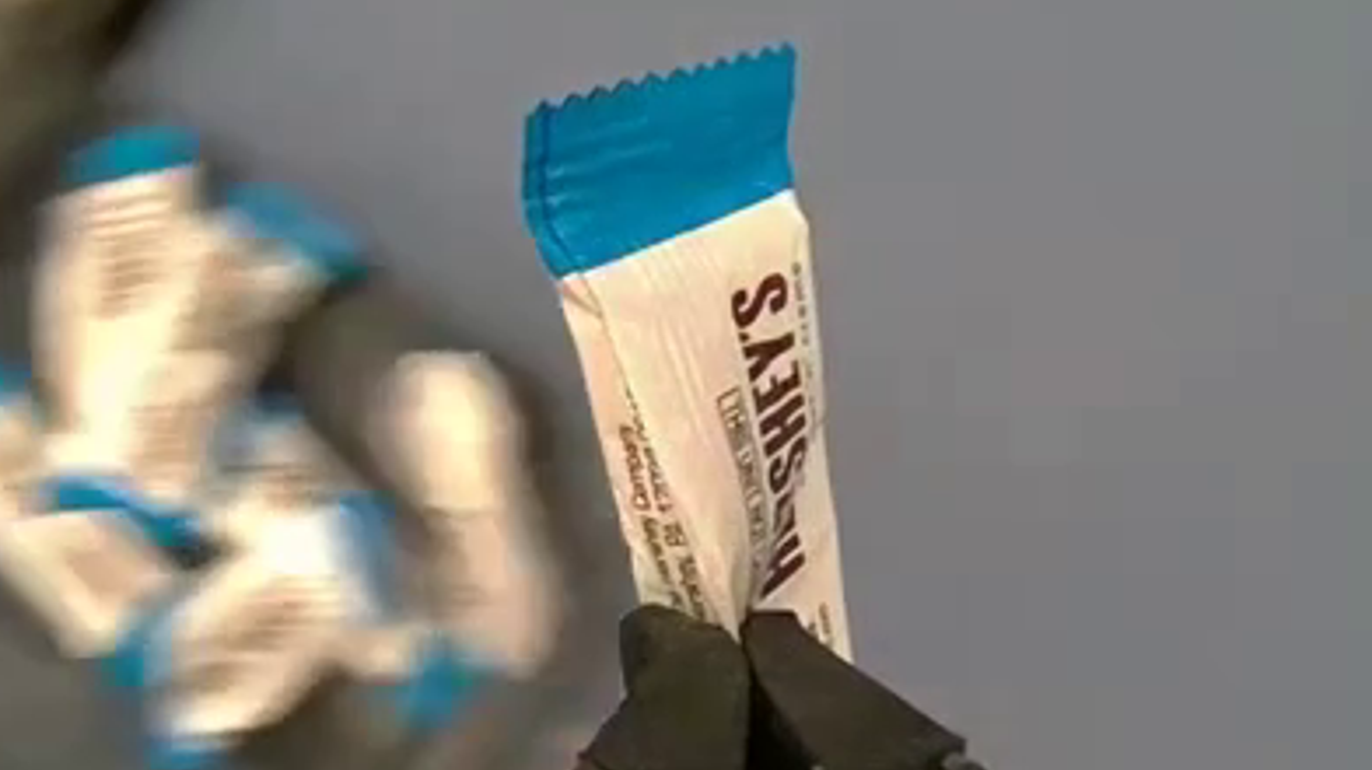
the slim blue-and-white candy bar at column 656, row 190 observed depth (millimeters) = 86
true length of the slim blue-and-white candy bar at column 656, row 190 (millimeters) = 46
